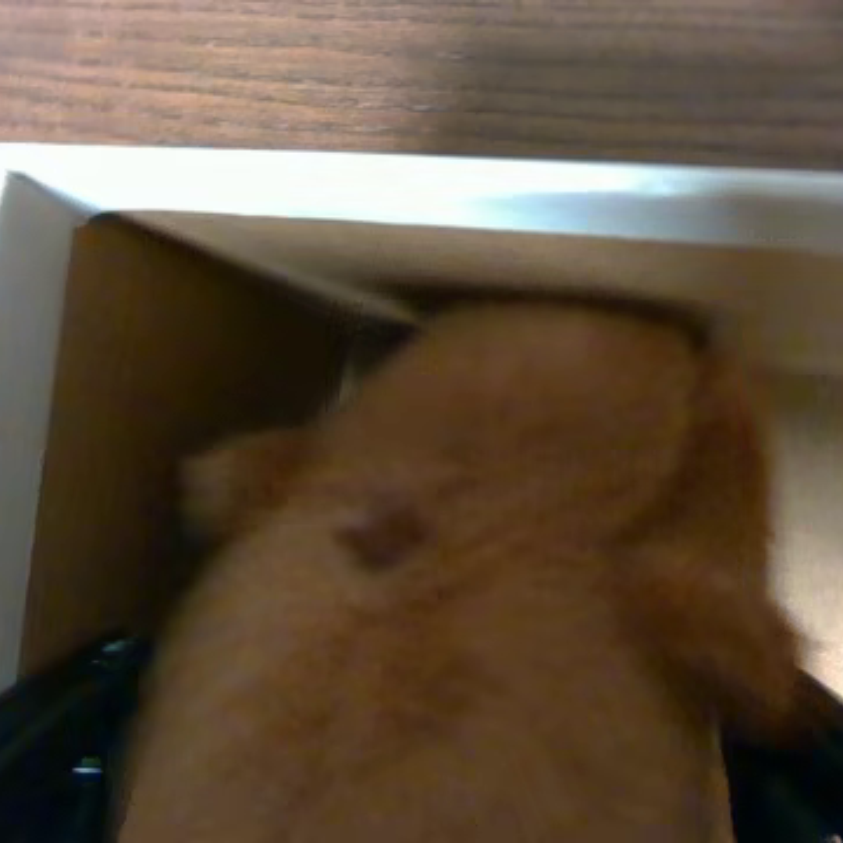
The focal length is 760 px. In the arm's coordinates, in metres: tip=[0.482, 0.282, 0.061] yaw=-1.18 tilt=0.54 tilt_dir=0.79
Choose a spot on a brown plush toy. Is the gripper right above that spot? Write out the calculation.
Brown plush toy: at (476, 635)
Going straight down, the gripper lands at: (429, 697)
Offset right in the picture ≈ 0.010 m
Offset up in the picture ≈ 0.013 m
Picture right, in the arm's axes = (cos(yaw), sin(yaw)) = (cos(-1.18), sin(-1.18)) = (0.381, -0.925)
Picture up, in the arm's axes = (-sin(yaw), cos(yaw)) = (0.925, 0.381)
Move = offset right × picture right + offset up × picture up = 0.010 × (0.381, -0.925) + 0.013 × (0.925, 0.381) = (0.016, -0.004) m
Goal = tip + move = (0.482, 0.282) + (0.016, -0.004) = (0.498, 0.278) m
Distance to move = √(0.016² + (-0.004)²) = 0.016 m
Lined up (within 0.02 m)? 0.016 < 0.02, so yes
